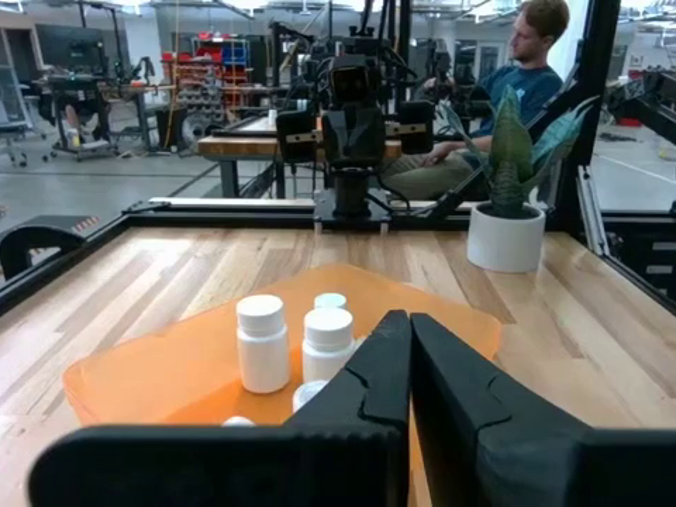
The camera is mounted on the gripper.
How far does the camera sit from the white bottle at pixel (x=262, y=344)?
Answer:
0.356 metres
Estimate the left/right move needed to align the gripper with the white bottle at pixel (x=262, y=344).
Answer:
left by 0.096 metres
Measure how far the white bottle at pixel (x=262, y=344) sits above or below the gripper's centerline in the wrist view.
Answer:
down by 0.130 metres
